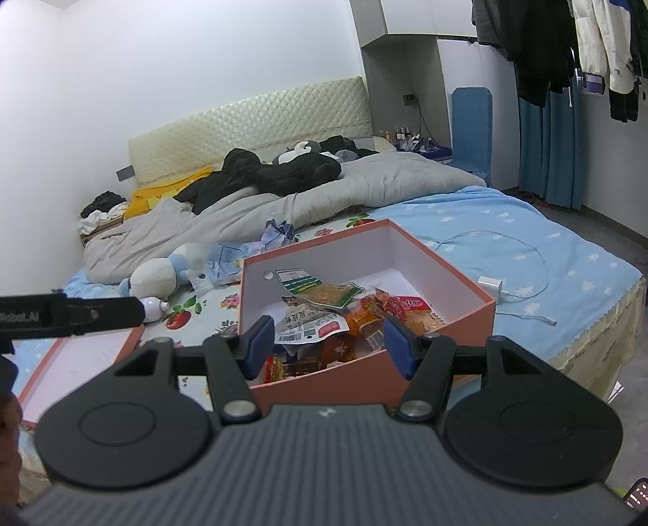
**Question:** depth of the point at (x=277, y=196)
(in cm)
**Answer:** 108.1 centimeters.

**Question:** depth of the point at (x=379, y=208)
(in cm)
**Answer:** 96.8 centimeters.

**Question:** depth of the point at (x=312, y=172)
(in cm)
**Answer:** 107.5 centimeters.

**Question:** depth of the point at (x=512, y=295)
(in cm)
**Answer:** 47.0 centimeters.

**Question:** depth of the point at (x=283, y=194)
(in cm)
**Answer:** 107.1 centimeters.

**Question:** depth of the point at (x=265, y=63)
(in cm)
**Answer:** 185.0 centimeters.

